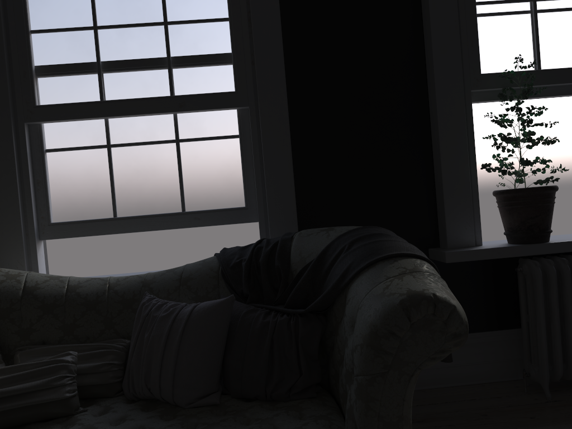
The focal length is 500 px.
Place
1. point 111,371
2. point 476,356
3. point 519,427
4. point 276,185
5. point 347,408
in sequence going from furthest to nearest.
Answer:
point 476,356
point 276,185
point 519,427
point 111,371
point 347,408

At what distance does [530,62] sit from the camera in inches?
116

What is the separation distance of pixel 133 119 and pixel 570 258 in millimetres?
2818

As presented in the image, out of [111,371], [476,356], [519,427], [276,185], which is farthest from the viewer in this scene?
[476,356]

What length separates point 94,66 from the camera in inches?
120

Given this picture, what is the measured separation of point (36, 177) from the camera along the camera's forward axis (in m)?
3.06

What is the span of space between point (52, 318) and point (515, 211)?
2.67m

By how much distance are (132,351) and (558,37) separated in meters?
3.17

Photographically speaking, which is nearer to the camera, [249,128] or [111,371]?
[111,371]

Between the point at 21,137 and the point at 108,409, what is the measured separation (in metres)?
1.79

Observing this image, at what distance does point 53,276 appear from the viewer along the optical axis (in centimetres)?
265

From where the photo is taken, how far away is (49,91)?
9.94 feet

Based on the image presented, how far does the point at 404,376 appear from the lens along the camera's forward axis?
1.55m

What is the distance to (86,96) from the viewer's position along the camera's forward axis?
3043mm

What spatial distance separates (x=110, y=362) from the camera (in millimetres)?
2291

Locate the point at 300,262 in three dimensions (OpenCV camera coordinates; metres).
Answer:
(0.07, 0.18, 2.33)

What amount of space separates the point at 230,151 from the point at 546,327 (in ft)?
7.31

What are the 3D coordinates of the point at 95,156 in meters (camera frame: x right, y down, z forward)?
(-1.20, -0.43, 3.11)

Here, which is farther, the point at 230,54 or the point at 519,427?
the point at 230,54

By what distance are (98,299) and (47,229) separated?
0.84 meters

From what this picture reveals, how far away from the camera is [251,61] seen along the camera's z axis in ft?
10.1

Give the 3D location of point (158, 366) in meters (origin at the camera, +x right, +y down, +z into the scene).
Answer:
(-0.54, 0.60, 2.10)
